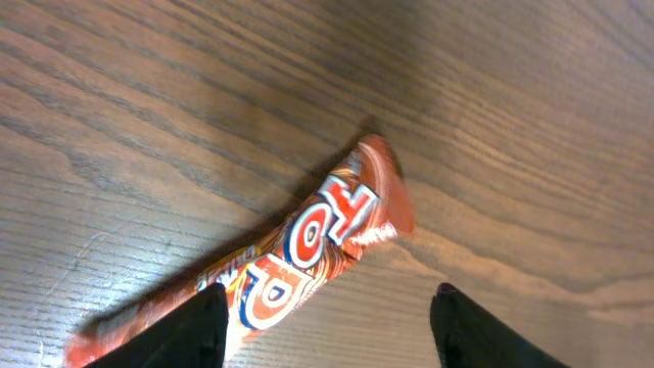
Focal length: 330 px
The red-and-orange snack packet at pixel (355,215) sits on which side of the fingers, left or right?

right

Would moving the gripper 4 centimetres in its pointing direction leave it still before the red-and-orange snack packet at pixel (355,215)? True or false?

true

